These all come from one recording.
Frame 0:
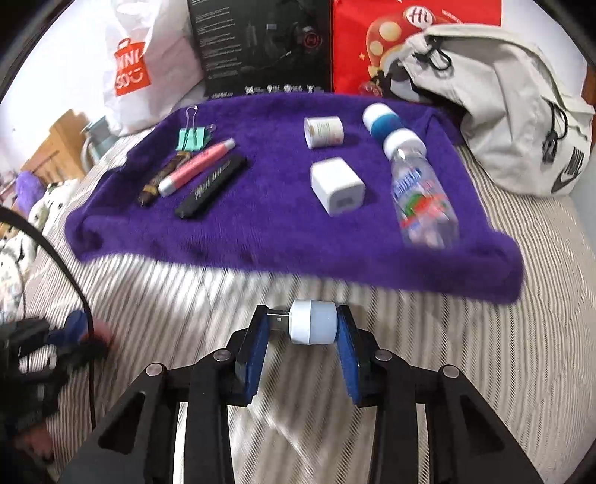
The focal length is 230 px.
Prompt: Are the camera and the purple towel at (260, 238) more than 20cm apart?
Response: No

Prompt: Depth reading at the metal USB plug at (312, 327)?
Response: 10.5cm or so.

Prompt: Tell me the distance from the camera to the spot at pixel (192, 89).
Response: Looks like 28.1cm.

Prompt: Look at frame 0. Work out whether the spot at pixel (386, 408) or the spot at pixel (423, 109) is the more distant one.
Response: My answer is the spot at pixel (423, 109).

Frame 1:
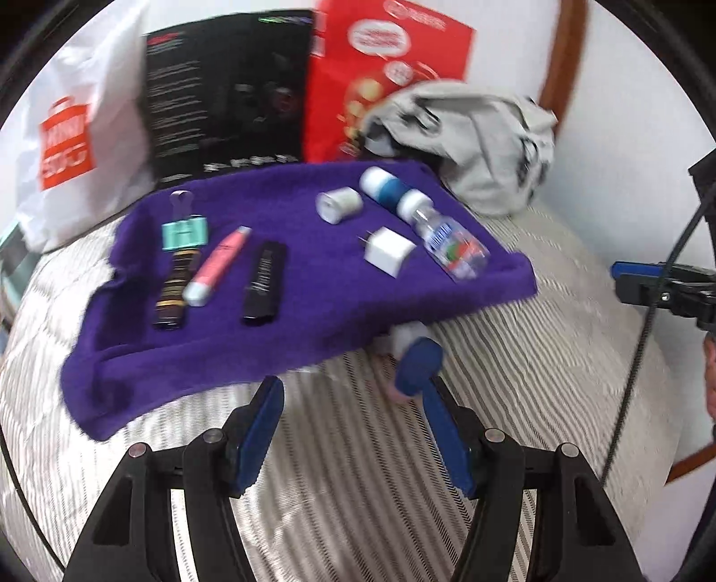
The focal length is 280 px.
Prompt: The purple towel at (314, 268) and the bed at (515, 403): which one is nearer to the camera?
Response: The bed is in front.

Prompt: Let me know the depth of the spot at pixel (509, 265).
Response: The camera is 20.8cm from the spot at pixel (509, 265).

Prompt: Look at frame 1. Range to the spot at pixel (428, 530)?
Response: Roughly 11.3cm from the viewpoint.

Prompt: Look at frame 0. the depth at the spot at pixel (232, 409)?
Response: Somewhere near 9.9cm.

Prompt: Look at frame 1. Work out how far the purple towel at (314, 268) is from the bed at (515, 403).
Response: Looks like 18.7cm.

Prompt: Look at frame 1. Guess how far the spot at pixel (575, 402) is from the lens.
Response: I'd estimate 16.9cm.

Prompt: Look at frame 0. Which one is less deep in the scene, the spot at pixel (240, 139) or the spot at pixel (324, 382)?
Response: I'd say the spot at pixel (324, 382).

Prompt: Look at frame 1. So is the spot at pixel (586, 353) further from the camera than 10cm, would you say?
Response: Yes

